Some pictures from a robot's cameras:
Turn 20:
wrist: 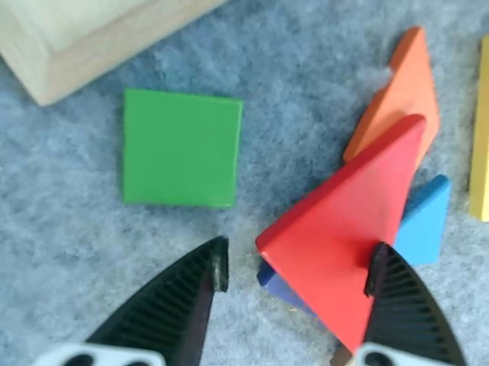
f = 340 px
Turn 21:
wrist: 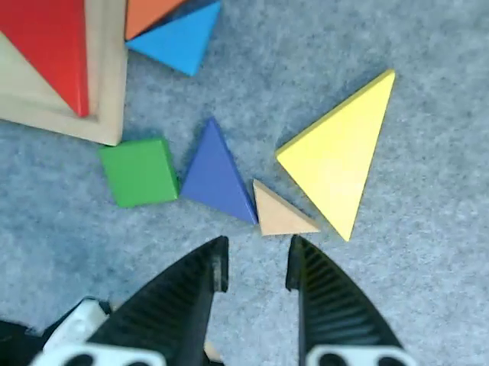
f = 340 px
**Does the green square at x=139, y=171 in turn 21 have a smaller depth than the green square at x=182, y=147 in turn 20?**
No.

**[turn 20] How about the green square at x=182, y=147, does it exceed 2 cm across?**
Yes.

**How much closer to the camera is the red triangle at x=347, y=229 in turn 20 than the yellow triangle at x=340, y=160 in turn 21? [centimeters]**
6.8 cm.

